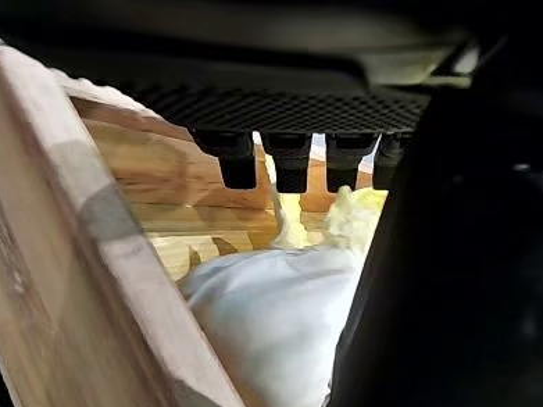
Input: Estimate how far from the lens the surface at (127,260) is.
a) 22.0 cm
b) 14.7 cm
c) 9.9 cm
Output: c
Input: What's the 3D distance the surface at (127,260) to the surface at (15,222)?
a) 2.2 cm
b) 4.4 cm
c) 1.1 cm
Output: b
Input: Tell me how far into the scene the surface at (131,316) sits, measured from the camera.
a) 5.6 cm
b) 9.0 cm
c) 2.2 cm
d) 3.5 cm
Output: b
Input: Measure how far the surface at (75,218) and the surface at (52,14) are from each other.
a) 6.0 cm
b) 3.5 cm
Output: a
